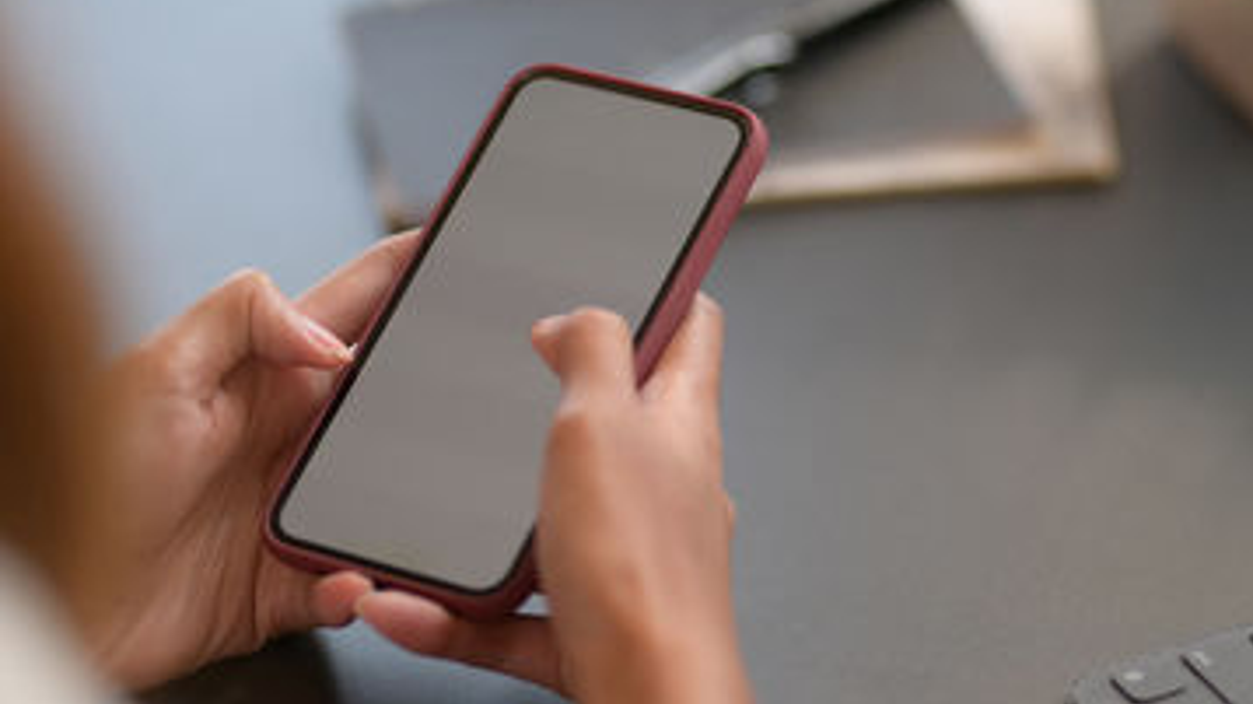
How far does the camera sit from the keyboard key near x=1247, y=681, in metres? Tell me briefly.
Somewhere near 0.704 m.

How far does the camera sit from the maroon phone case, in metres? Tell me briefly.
Somewhere near 0.716 m.

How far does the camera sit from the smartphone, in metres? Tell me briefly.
Somewhere near 0.739 m.

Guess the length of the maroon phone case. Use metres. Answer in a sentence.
I'd say 0.147 m.

